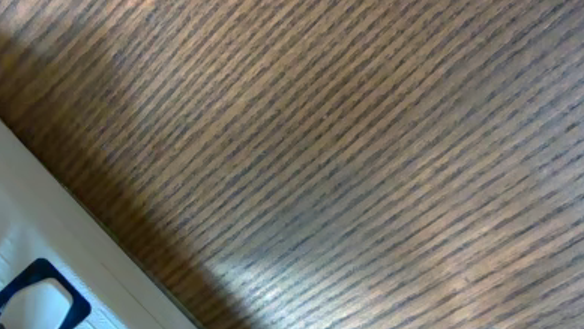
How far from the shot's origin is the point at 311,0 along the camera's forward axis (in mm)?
92

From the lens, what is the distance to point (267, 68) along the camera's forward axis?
96 millimetres

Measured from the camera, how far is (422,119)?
0.315ft

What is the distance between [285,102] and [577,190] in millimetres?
58

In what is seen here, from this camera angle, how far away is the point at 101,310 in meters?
0.096

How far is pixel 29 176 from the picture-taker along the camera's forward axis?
9.9 cm

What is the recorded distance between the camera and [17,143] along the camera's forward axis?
10.3 cm

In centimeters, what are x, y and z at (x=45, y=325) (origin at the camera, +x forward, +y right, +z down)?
(9.4, -5.0, 3.3)

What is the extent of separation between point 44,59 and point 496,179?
96 millimetres

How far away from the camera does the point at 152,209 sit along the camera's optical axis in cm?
10.8

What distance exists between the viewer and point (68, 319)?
0.311 ft

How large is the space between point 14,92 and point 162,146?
0.118ft

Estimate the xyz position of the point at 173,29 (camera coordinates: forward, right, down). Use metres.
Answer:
(0.096, -0.024, -0.027)

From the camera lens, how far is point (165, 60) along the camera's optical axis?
98 mm

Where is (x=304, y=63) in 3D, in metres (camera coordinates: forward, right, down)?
(0.095, 0.002, -0.019)

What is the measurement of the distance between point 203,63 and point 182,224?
36mm

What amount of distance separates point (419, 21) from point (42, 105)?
0.262ft

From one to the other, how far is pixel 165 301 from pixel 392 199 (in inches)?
2.23
